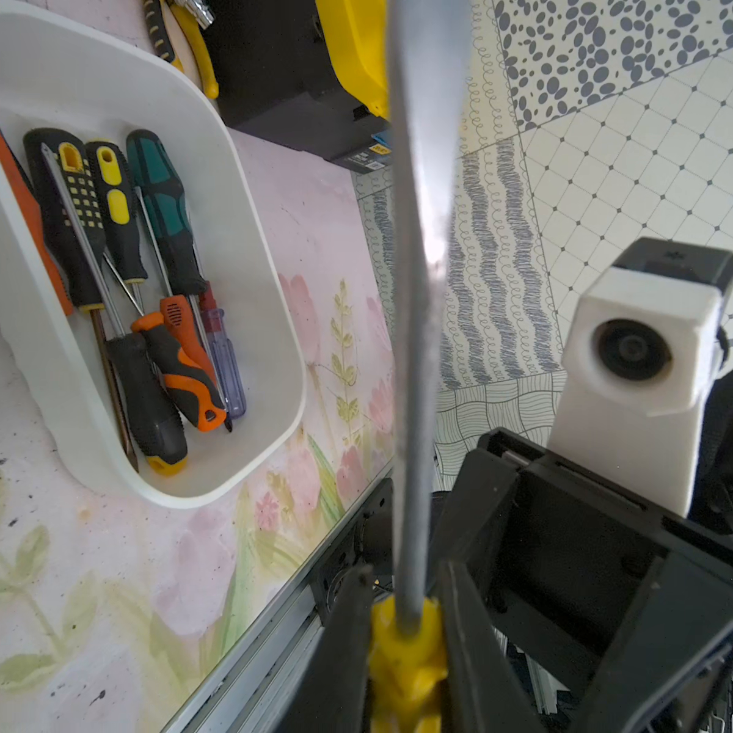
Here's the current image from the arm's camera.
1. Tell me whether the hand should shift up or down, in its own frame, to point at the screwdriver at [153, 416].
Down
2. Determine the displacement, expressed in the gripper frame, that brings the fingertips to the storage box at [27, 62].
Left by 7.7 inches, up by 4.7 inches, forward by 7.6 inches
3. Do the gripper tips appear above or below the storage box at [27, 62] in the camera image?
Below
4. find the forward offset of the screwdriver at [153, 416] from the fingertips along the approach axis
5.9 inches
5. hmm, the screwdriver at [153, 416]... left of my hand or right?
Left
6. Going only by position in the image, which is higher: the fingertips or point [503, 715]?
The fingertips
